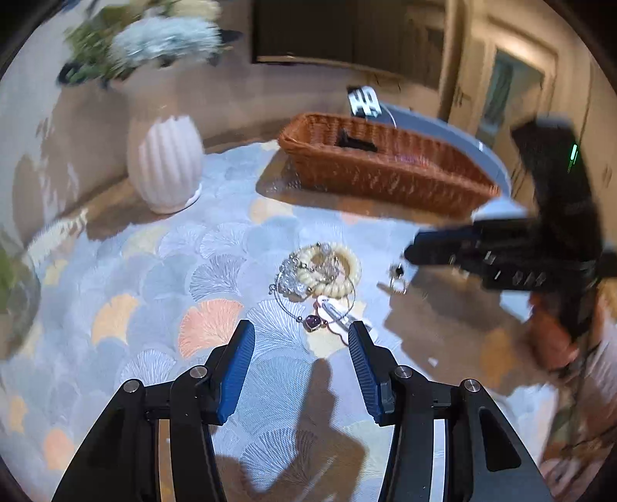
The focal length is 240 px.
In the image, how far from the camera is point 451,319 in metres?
0.170

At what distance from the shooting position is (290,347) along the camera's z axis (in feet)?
0.506

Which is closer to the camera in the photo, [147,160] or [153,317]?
[153,317]

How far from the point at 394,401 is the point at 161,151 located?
0.261 m

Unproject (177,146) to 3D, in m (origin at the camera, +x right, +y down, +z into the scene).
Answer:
(-0.128, -0.119, 0.195)

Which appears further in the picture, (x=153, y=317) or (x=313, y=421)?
(x=153, y=317)

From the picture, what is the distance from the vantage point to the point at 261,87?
13.95 inches

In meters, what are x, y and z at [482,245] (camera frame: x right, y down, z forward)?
(0.115, -0.012, 0.122)

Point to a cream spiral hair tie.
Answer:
(336,272)

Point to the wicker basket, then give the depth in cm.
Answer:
[390,182], 24.6 cm

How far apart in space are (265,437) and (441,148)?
1.531 ft

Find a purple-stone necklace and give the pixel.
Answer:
[312, 321]

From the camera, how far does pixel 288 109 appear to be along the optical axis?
433 mm

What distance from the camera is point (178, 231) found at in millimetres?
226

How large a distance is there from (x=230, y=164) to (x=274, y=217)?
0.145 m

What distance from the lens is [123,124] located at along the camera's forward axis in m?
0.218

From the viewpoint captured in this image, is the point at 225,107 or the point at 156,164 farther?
the point at 225,107

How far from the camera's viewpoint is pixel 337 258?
0.209 m

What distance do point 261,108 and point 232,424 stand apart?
0.483 m

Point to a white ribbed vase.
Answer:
(166, 162)

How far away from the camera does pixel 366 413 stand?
12.4 cm
